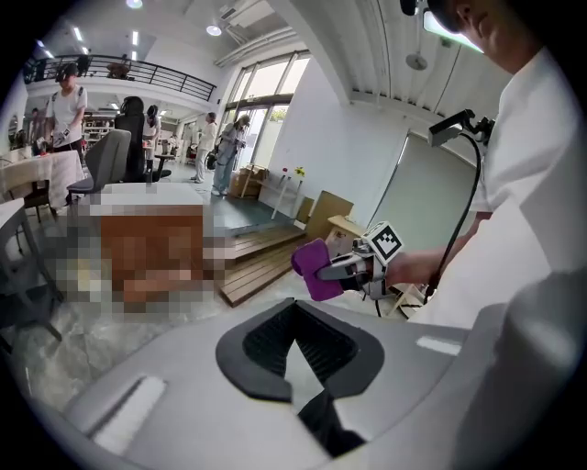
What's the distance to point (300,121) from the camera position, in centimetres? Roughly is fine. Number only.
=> 249
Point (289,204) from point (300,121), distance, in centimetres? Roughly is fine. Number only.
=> 184
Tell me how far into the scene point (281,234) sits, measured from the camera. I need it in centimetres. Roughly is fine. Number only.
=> 218
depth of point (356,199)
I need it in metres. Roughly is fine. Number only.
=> 2.22
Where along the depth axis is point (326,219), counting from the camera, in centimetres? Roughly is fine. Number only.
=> 253
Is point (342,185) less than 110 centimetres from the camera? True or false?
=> false
